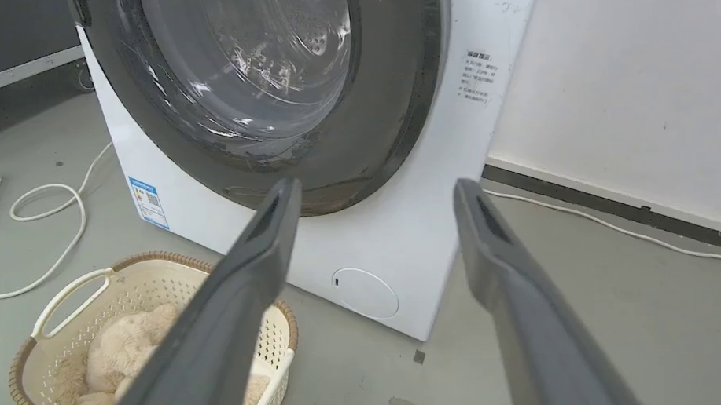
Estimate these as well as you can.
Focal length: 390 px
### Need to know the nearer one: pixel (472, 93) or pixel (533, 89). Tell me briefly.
Going with pixel (472, 93).

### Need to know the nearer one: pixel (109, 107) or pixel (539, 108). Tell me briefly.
Going with pixel (109, 107).

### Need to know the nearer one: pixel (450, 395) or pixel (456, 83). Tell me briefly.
Going with pixel (456, 83).

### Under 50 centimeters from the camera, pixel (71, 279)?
Nope

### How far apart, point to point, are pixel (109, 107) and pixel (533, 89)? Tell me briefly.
Just about 82.3 centimeters.

